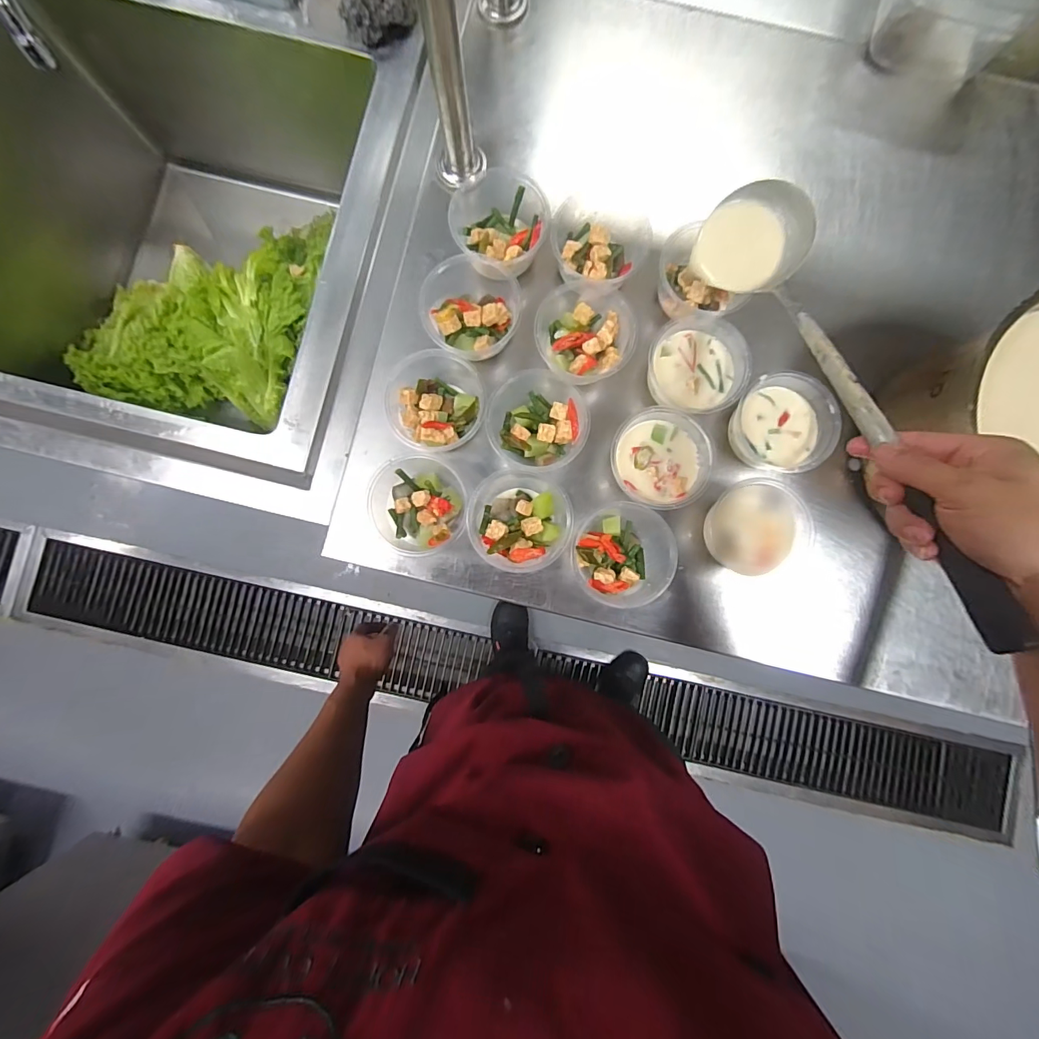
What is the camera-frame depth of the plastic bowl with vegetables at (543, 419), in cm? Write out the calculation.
Edge pixels: (486, 420), (589, 421)
Physical size across the view ~ 11.1 cm
Size in pixels = sqrt((589 - 486)**2 + (421 - 420)**2) = 103 px
Focal length ~ 450 px
Depth = focal length * physical size / size in pixels = 450 * 11.1 / 103 = 48.5 cm
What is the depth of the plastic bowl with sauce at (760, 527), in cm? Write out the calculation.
Edge pixels: (702, 527), (805, 527)
Physical size across the view ~ 10.9 cm
Size in pixels = 805 - 702 = 103 px
Depth = focal length * physical size / size in pixels = 450 * 10.9 / 103 = 47.6 cm
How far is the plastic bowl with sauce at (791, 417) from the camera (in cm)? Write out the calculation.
Edge pixels: (727, 423), (842, 423)
Physical size across the view ~ 12.2 cm
Size in pixels = 842 - 727 = 115 px
Depth = focal length * physical size / size in pixels = 450 * 12.2 / 115 = 47.7 cm
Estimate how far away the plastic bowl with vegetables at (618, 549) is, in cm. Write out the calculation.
Edge pixels: (625, 501), (625, 608)
Physical size across the view ~ 11.1 cm
Size in pixels = 608 - 501 = 107 px
Depth = focal length * physical size / size in pixels = 450 * 11.1 / 107 = 46.7 cm
